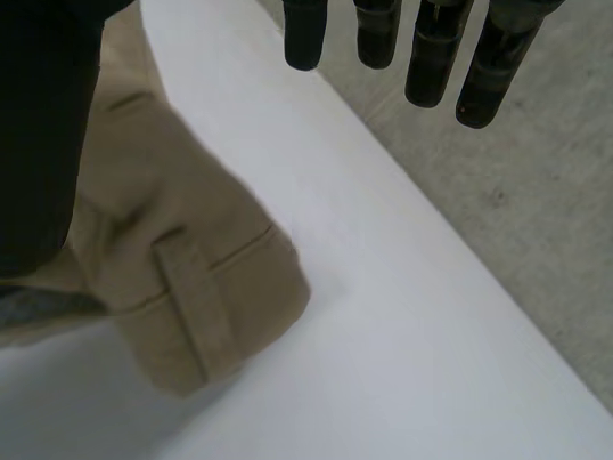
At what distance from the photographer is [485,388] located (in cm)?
40.1

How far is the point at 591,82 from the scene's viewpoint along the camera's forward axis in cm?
53.7

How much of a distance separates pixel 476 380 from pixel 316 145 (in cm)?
29.5

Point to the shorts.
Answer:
(199,289)

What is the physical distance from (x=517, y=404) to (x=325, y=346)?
235 mm

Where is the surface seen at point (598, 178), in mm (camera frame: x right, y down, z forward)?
(351, -62, 550)

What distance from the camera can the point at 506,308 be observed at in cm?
57.5

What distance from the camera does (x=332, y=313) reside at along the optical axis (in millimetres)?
332

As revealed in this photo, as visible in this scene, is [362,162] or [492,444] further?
[362,162]

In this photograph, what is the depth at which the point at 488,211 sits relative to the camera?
2.039 ft

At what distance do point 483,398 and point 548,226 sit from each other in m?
0.297

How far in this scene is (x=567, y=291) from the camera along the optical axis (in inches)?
23.20

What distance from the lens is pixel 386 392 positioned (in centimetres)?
30.7

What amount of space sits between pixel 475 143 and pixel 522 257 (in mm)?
165

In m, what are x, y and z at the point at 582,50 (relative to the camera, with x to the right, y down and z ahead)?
(0.325, -0.211, 0.536)

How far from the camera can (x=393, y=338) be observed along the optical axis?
35.7cm

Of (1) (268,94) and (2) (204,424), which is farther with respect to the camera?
(1) (268,94)

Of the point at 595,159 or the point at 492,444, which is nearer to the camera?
the point at 492,444
